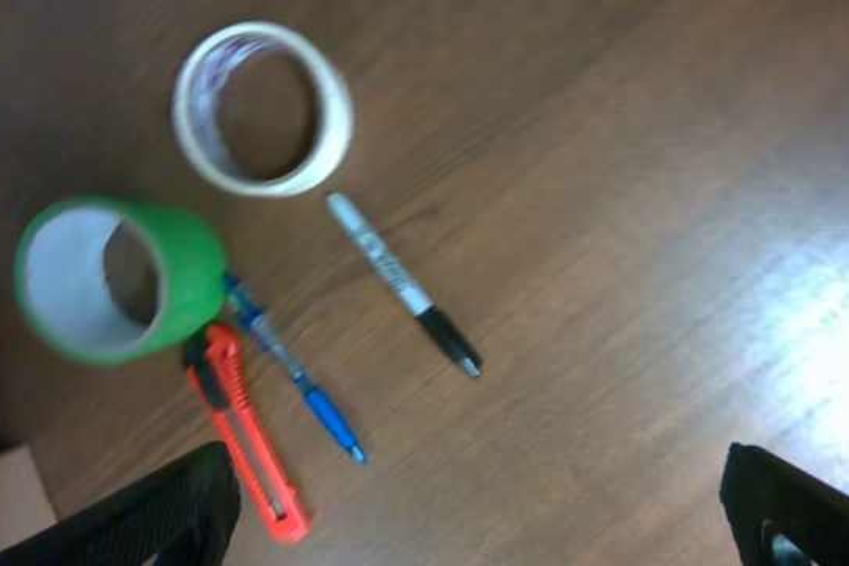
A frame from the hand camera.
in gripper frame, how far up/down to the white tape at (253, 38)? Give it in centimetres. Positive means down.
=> -7.7
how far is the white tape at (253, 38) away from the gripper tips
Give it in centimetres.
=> 28.0
